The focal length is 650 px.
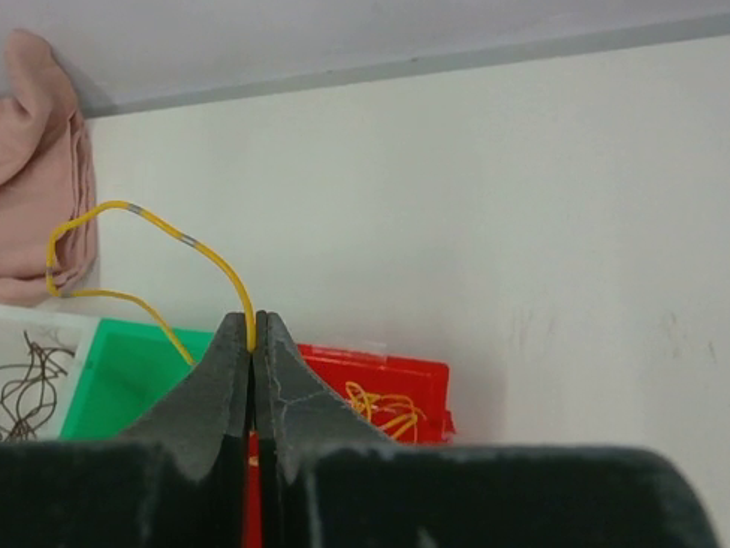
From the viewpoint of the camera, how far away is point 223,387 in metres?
0.095

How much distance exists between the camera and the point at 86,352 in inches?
16.78

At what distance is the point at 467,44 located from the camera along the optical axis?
0.588 metres

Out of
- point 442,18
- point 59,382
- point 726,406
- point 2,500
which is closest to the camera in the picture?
point 2,500

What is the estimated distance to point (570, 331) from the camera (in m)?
0.459

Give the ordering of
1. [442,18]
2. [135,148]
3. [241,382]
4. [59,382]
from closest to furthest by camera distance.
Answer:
[241,382]
[59,382]
[442,18]
[135,148]

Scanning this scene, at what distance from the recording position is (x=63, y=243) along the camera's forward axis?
0.553m

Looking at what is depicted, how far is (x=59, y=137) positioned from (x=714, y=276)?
1.865 feet

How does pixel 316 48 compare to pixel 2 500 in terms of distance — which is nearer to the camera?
pixel 2 500

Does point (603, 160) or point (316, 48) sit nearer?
point (603, 160)

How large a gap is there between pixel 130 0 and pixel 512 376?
0.441 meters

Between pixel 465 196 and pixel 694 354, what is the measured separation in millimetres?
184

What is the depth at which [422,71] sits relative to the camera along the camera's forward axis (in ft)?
1.943

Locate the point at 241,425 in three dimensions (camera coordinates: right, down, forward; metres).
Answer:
(-0.016, 0.020, 0.084)

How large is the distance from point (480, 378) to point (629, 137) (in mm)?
218

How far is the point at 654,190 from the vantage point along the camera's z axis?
1.617ft

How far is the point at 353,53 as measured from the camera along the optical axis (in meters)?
0.597

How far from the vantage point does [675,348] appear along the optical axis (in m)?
0.443

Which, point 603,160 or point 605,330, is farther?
point 603,160

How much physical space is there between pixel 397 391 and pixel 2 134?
459mm

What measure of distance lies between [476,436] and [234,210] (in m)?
0.270

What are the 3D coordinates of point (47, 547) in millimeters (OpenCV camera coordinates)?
(-15, 13, 29)

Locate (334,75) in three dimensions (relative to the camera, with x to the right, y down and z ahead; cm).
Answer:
(-3.0, -18.7, 60.6)
